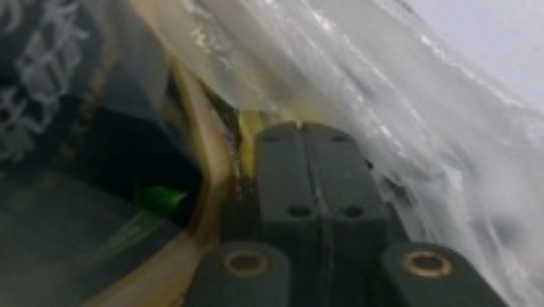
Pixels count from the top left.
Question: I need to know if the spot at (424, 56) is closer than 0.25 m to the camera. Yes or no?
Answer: yes

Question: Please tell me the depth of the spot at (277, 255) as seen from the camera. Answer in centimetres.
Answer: Its depth is about 7.2 cm.

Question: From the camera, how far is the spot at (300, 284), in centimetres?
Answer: 8.1 cm from the camera.

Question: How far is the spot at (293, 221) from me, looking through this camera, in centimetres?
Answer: Around 8.0 cm.

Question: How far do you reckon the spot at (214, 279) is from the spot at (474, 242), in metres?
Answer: About 0.055 m apart.

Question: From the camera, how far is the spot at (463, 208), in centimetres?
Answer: The camera is 10.5 cm from the spot at (463, 208).

